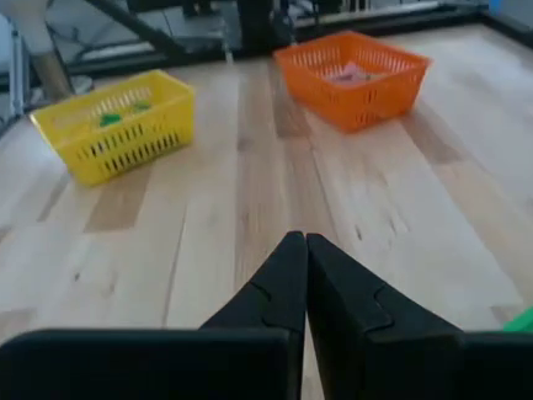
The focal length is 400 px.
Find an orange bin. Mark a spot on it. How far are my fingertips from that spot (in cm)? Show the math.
Where the fingertips would meet: at (306, 248), depth ~ 10.9 cm
Orange bin: at (358, 104), depth ~ 39.9 cm
Forward = object depth - fingertip depth = 39.9 - 10.9 = 29.0 cm
Right of the fingertips ~ 8.1 cm
Down from the fingertips ~ -9.4 cm
Distance = sqrt(forward**2 + right**2 + down**2) = sqrt(29.0**2 + 8.1**2 + (-9.4)**2) = 31.5 cm
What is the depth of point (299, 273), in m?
0.079
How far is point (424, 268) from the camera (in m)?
0.265
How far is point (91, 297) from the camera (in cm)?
28.2
